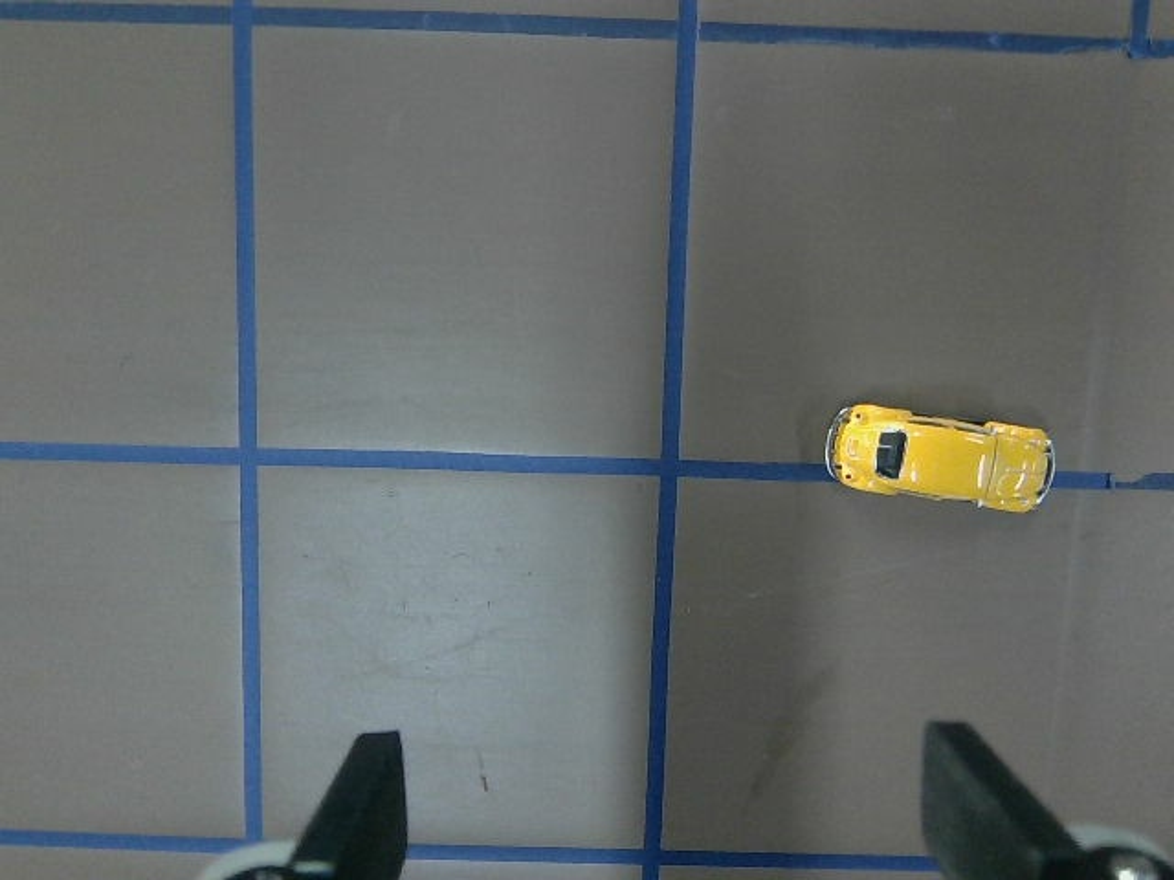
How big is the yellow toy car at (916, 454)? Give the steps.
Real span ≈ 12.0 cm
Edge pixels: (828, 442), (1053, 474)
Span in pixels = √((1053 − 828)² + (474 − 442)²) = 227 px
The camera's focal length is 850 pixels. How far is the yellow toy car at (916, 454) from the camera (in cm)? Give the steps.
Depth = focal length × real span / span in pixels = 850 × 12.0 / 227 = 44.9 cm
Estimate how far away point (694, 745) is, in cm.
51.0
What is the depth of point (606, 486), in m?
0.490
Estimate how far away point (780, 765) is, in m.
0.511
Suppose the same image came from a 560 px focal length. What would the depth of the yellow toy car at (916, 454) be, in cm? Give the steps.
Depth = focal length × real span / span in pixels = 560 × 12.0 / 227 = 29.6 cm
